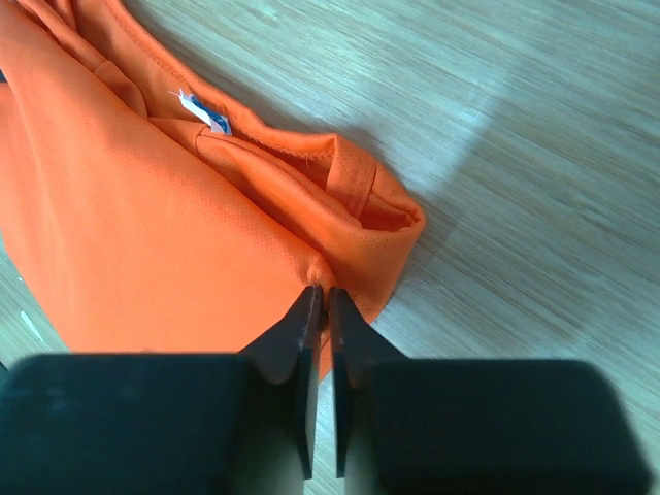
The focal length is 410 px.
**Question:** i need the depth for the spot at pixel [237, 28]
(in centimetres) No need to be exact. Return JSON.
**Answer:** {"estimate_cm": 15}

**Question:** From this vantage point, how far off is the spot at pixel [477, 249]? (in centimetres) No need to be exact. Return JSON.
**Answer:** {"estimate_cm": 13}

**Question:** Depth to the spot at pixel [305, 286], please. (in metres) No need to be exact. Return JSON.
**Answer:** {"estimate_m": 0.15}

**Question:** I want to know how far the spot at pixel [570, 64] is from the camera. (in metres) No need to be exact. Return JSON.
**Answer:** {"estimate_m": 0.10}

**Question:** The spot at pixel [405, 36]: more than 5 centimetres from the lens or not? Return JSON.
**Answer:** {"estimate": true}

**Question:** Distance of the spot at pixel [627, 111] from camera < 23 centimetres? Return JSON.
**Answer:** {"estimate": true}

